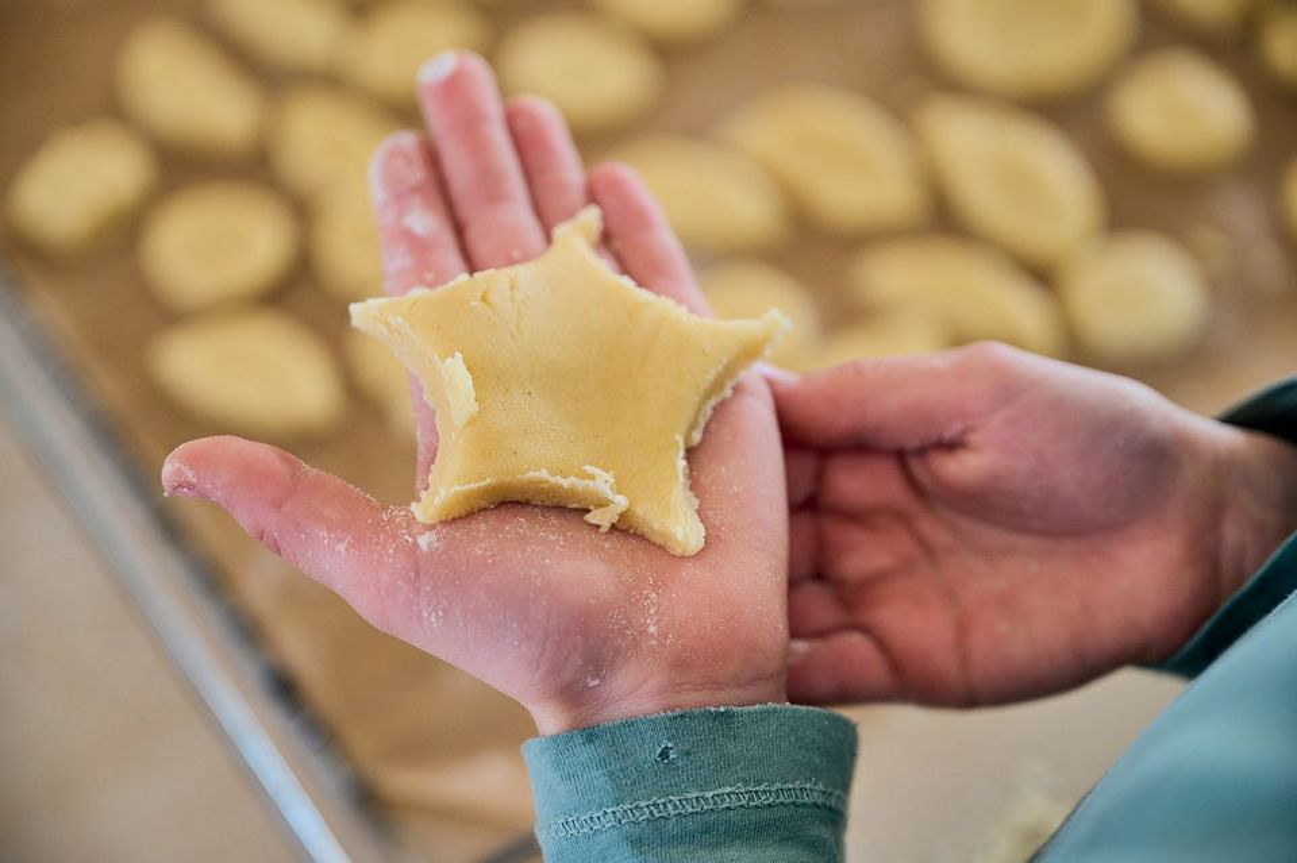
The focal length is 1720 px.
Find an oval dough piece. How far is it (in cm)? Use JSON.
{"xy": [835, 157], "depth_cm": 49.9}
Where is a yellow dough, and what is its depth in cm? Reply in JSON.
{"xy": [566, 386], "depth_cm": 31.6}
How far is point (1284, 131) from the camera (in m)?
0.52
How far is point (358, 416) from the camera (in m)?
0.46
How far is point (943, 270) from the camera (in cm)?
48.8
